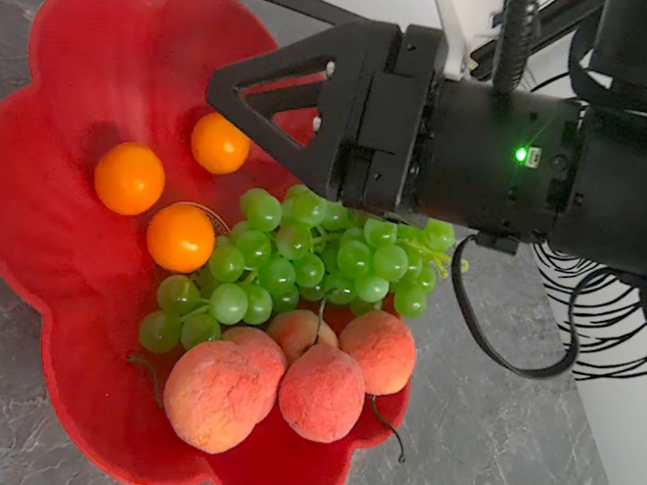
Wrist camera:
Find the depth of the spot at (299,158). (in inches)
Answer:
9.9 inches
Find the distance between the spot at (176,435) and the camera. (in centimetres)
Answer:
26.0 centimetres
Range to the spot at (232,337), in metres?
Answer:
0.299 metres
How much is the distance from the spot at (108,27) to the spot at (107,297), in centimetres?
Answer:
11.8 centimetres
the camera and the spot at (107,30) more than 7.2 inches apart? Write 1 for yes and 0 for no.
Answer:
1
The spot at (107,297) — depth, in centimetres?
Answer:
28.9 centimetres
